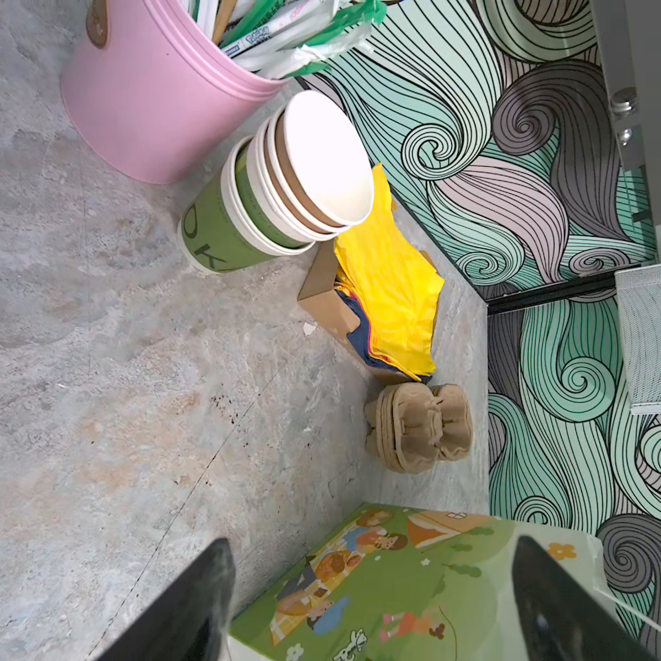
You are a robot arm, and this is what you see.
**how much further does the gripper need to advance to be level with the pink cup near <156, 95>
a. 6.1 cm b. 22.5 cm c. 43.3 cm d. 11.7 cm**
b

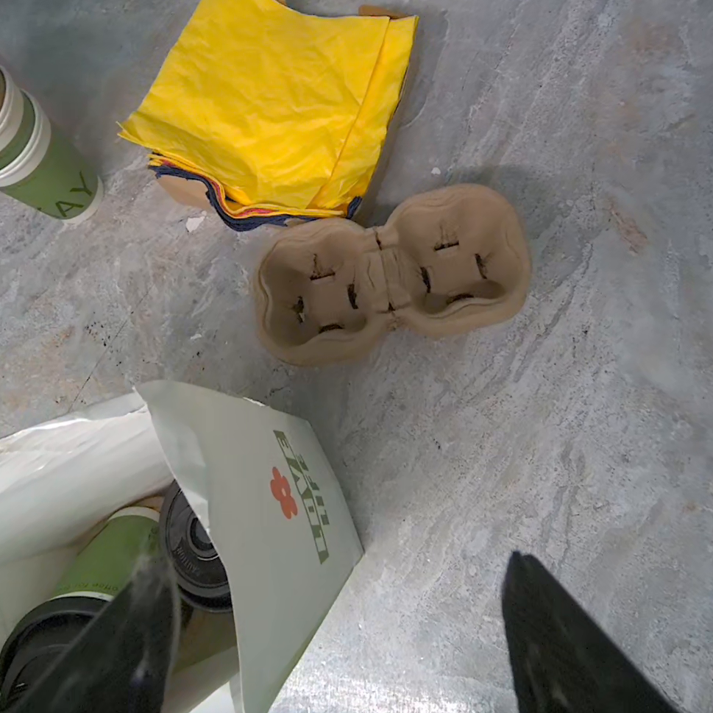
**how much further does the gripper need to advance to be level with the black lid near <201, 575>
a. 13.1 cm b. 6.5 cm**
a

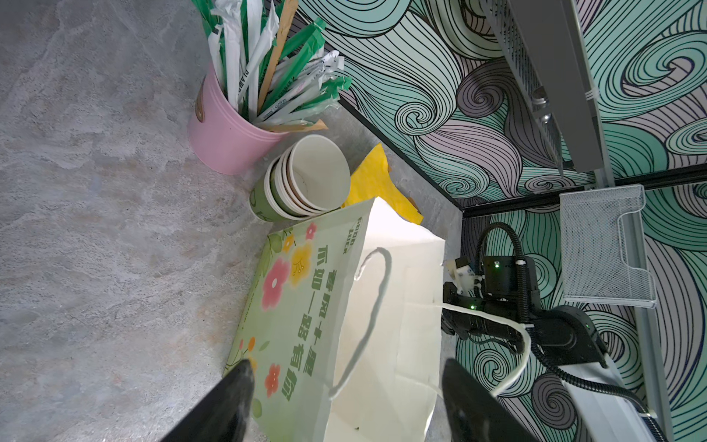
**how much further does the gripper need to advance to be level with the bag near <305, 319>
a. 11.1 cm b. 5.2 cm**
a

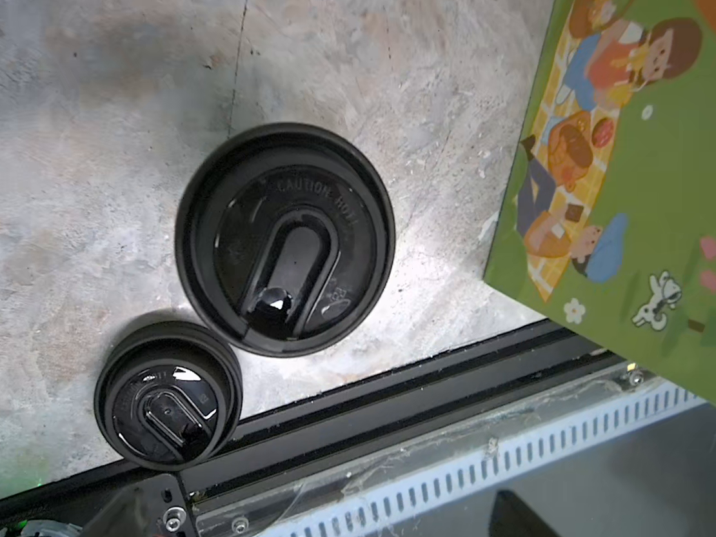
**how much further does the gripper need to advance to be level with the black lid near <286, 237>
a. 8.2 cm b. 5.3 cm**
a

